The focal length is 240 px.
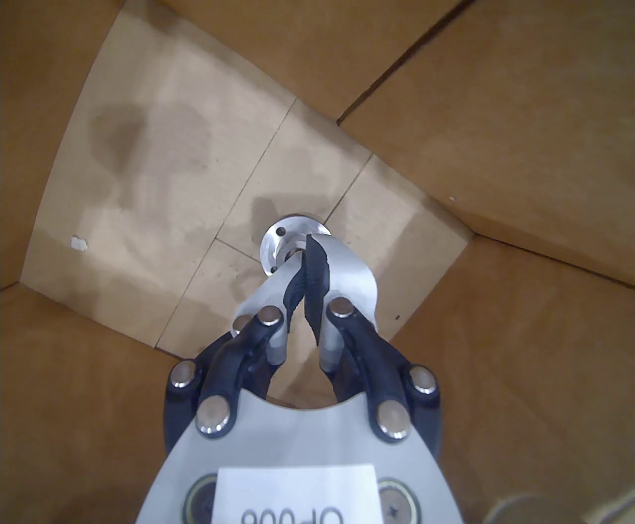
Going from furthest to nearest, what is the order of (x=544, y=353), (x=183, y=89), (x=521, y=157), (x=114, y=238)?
(x=114, y=238) > (x=183, y=89) > (x=544, y=353) > (x=521, y=157)

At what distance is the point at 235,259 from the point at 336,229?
81mm

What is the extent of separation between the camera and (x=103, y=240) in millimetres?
168

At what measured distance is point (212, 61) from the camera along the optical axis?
143 millimetres

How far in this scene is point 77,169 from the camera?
153mm

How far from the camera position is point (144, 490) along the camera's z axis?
116 millimetres

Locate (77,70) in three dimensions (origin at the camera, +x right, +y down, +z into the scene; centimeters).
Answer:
(-13.9, -11.0, 13.0)

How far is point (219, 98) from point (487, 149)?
6.02 inches

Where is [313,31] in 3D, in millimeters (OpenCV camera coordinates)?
(3, -81, 83)

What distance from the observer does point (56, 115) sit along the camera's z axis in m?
0.135

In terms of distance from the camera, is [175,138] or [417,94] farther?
[175,138]

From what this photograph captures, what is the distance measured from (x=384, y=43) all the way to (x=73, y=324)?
249 mm

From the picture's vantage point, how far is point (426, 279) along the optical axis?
8.10 inches

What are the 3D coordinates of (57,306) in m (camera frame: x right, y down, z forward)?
(-0.189, 0.041, 0.171)

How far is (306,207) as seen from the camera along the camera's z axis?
179 mm

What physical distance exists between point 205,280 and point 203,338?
0.177 ft

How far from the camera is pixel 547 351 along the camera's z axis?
0.110 metres

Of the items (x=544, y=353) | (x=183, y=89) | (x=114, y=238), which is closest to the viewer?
(x=544, y=353)

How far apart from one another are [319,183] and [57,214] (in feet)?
0.612

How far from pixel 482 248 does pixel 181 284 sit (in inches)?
9.26

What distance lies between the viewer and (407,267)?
7.95 inches

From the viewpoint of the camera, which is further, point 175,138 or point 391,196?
point 391,196
